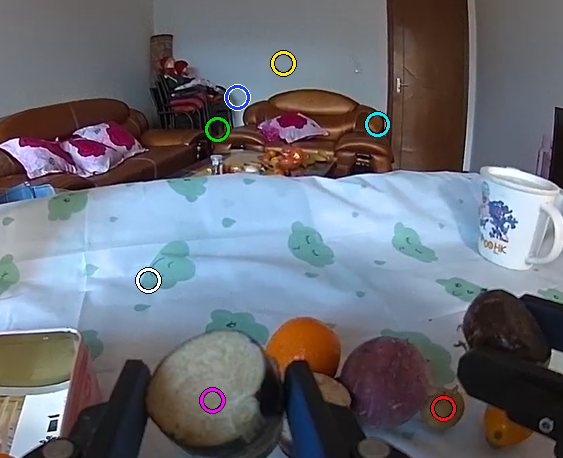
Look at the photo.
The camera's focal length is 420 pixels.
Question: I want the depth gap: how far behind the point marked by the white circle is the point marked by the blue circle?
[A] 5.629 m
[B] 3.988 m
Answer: B

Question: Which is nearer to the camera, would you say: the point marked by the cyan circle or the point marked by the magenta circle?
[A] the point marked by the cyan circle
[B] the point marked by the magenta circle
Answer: B

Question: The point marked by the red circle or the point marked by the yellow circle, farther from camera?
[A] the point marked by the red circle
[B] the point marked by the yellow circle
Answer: B

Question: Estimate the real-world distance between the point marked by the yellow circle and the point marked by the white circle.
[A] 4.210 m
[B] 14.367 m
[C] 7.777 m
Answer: A

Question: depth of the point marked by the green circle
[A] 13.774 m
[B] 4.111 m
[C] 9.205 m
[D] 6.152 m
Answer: B

